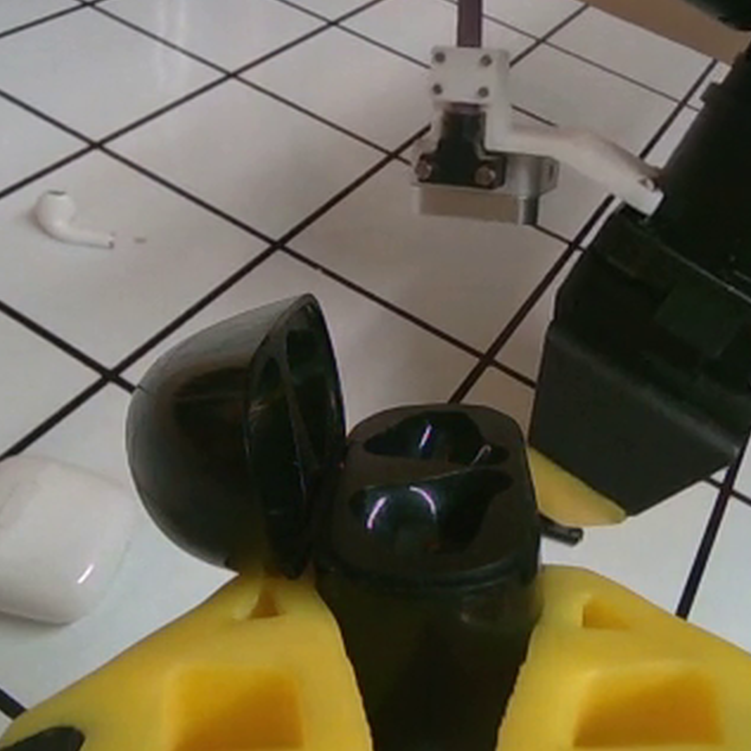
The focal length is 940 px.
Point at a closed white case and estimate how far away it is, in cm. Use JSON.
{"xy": [43, 536], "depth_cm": 25.3}
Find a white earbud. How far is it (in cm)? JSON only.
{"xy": [60, 216], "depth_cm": 36.6}
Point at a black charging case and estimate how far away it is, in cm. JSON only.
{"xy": [439, 579], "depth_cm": 7.7}
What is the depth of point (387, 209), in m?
0.431
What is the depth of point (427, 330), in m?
0.375
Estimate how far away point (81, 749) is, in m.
0.060
